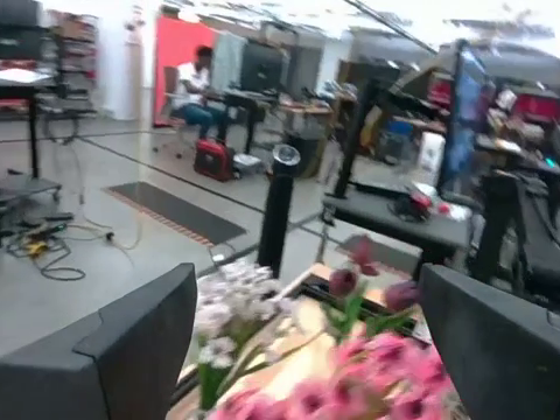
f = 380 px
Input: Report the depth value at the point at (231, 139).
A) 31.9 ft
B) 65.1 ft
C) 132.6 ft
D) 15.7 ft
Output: D
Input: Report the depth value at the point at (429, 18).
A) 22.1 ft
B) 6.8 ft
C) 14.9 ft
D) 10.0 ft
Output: C
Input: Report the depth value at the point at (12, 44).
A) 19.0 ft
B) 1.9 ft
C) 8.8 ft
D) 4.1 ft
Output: C
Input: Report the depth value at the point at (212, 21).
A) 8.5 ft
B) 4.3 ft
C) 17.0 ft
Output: C
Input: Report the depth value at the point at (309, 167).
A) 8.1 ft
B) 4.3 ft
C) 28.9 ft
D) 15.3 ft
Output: D
